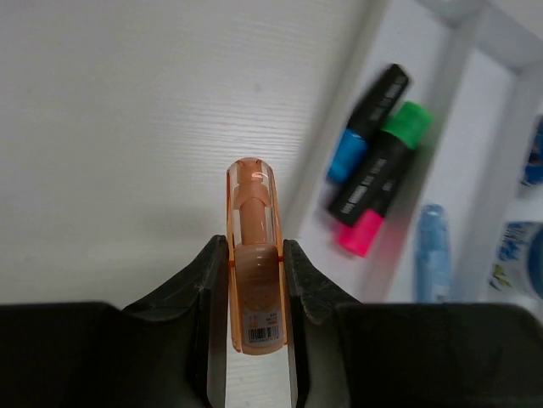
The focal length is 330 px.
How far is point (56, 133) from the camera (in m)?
0.201
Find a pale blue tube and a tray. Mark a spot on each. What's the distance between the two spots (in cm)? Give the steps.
Pale blue tube: pixel (431, 252), depth ≈ 26.0 cm
Tray: pixel (470, 127), depth ≈ 29.0 cm
Difference in the image plane ≈ 11.6 cm
Depth difference = 29.0 - 26.0 = 3.0 cm
Distance = sqrt(difference in the image plane^2 + depth difference^2) = sqrt(11.6^2 + 3.0^2) = 12.0 cm
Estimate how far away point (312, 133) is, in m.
0.250
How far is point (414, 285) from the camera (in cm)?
26.9
